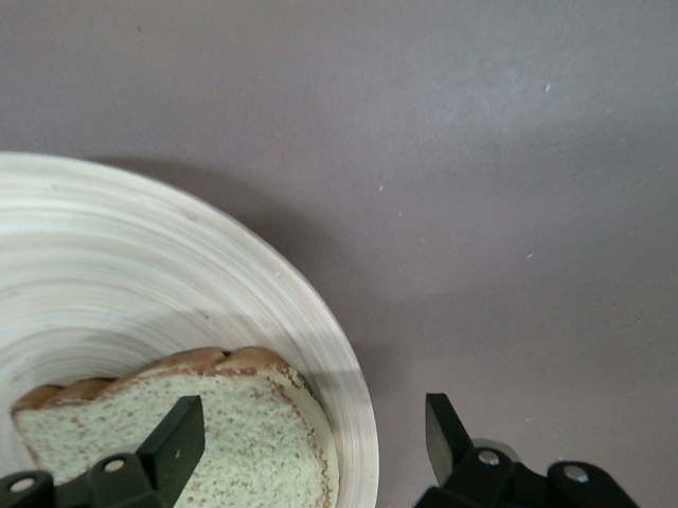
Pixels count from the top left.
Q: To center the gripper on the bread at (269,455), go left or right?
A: Left
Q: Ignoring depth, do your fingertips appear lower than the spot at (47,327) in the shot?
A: Yes
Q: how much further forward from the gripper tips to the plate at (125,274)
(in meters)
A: 0.030 meters
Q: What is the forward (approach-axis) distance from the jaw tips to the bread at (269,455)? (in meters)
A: 0.023 meters
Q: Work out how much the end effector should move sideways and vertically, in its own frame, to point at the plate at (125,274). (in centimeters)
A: Left by 8.8 centimeters, then up by 4.8 centimeters
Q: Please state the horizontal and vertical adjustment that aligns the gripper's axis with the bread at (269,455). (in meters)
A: Left by 0.023 meters, then down by 0.037 meters
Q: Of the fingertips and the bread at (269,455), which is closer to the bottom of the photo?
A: The bread at (269,455)
